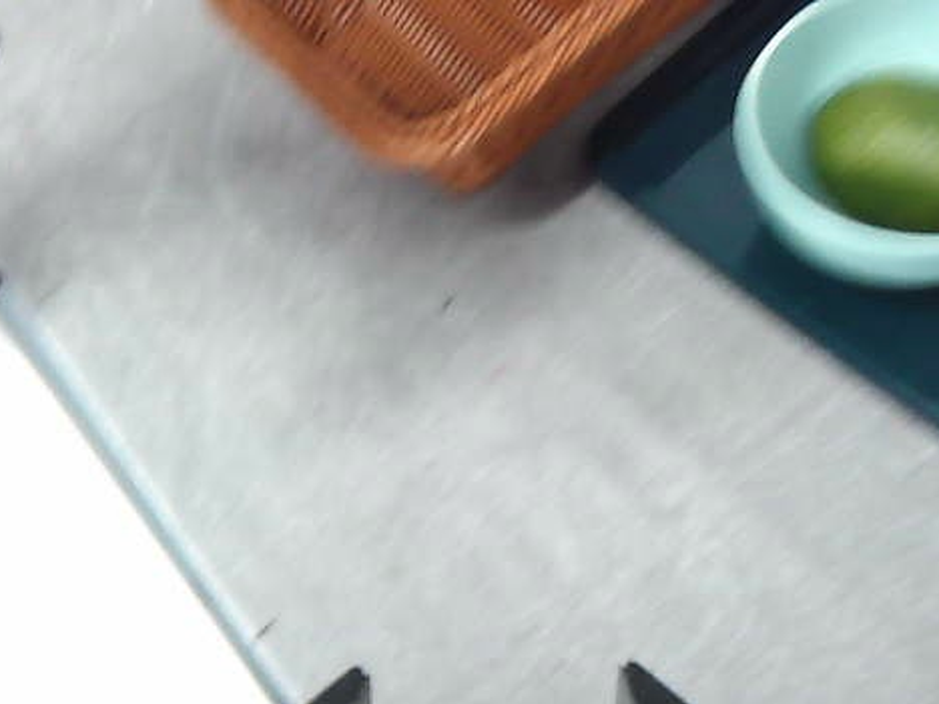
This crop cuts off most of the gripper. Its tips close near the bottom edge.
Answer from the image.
the green avocado at (917,155) depth estimate: 30 centimetres.
the wicker basket at (444,89) depth estimate: 43 centimetres.
planar TCP move to the wicker basket at (444,89): Left 2 centimetres; up 9 centimetres.
gripper lateral delta to the green avocado at (917,155): Right 14 centimetres.
hand-cam up/down offset from the tool axis to the green avocado at (917,155): Up 6 centimetres.
